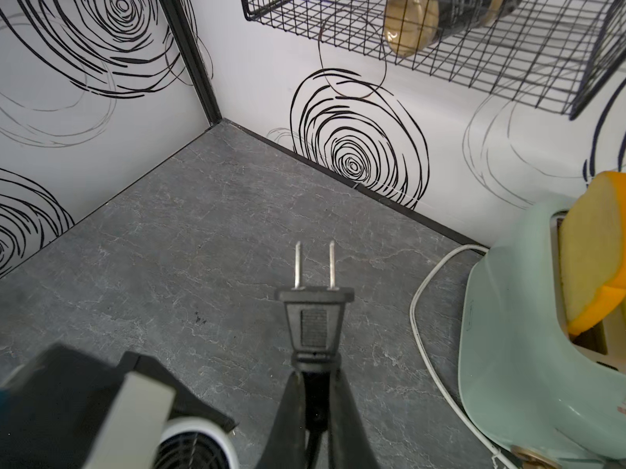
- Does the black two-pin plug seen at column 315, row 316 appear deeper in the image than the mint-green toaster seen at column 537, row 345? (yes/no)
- No.
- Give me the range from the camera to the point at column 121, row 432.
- The depth is 0.085m.
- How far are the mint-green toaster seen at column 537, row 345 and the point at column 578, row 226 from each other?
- Around 0.106m.
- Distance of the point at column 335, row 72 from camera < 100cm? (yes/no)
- Yes.
